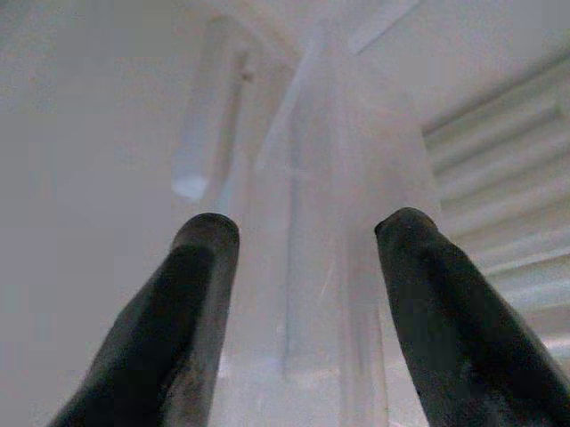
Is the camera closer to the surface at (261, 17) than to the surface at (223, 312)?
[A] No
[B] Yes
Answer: A
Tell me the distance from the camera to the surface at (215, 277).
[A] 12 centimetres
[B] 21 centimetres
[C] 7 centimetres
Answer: C
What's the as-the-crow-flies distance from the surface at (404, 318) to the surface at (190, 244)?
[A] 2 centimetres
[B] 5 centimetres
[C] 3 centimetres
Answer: B
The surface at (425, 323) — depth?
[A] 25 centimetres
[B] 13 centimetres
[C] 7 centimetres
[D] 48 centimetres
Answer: C
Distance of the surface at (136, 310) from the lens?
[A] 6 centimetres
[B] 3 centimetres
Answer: A
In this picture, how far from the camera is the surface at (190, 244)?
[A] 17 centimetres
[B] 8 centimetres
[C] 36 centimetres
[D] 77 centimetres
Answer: B
